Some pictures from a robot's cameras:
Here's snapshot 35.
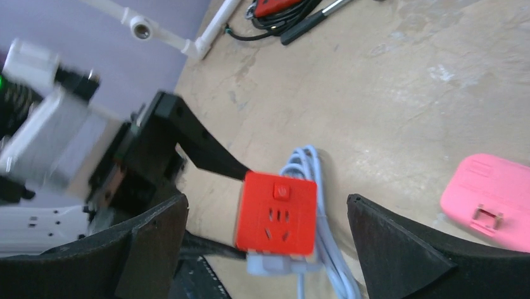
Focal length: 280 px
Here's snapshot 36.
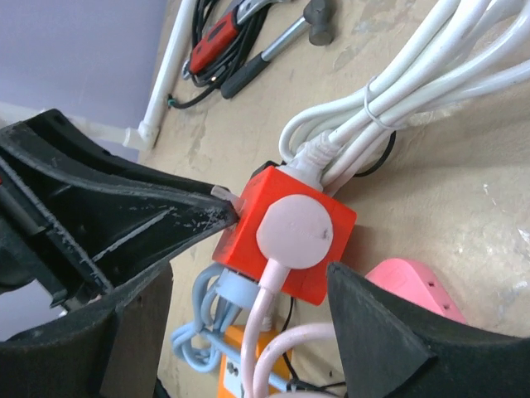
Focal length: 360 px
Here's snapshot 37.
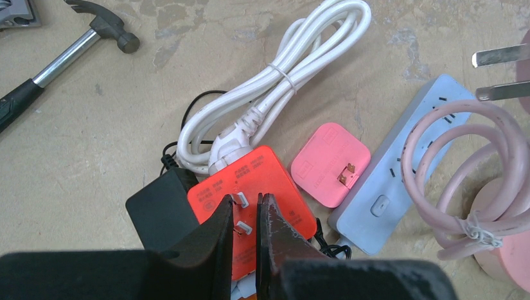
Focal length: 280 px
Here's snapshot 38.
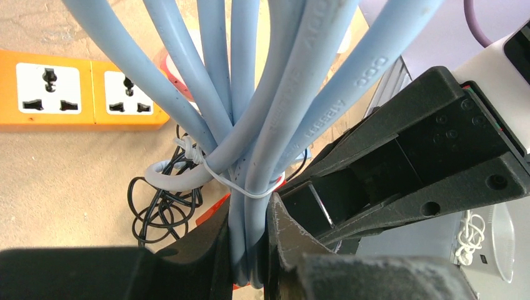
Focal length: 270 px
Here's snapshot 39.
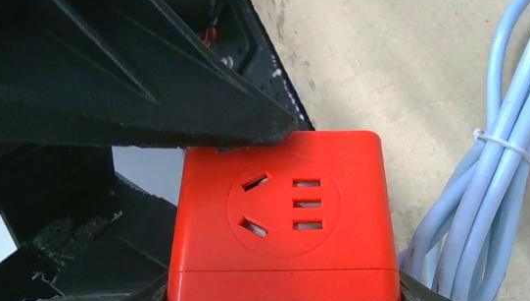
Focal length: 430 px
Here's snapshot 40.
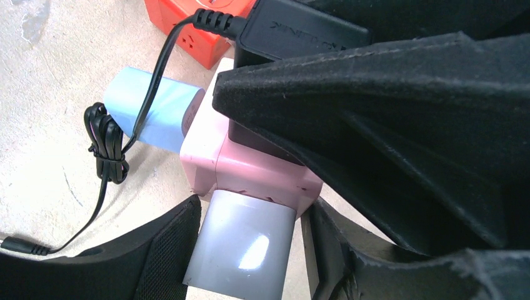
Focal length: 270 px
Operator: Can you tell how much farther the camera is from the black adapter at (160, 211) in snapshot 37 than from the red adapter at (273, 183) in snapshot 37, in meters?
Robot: 0.024 m
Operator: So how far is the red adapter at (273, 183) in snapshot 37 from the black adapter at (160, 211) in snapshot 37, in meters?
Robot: 0.080 m
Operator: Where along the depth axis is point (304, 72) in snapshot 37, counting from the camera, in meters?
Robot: 0.191 m
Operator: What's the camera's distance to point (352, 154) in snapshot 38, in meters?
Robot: 0.161 m
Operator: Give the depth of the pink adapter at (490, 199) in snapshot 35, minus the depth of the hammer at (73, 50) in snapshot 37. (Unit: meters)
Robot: -0.039 m
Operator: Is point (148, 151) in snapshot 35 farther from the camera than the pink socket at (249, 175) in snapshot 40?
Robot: yes
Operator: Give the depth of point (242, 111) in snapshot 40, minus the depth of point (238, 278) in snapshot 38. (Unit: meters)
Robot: -0.029 m
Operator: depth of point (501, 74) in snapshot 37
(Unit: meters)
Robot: 0.283 m
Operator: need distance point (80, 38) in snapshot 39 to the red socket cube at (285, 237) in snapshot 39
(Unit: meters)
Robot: 0.073 m
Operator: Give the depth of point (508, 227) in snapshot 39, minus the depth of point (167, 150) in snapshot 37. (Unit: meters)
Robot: -0.079 m
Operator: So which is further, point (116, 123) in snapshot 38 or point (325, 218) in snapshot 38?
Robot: point (116, 123) in snapshot 38
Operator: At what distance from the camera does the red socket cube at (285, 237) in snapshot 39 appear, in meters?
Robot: 0.112 m
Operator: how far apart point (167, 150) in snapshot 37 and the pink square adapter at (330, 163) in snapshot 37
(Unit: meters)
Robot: 0.142 m
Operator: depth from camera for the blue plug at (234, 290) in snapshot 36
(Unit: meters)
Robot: 0.197 m
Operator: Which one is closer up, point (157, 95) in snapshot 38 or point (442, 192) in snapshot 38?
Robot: point (157, 95) in snapshot 38
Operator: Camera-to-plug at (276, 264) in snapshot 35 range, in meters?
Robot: 0.215 m
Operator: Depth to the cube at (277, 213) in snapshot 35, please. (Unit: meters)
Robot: 0.210 m
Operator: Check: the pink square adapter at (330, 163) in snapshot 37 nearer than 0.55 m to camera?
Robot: yes
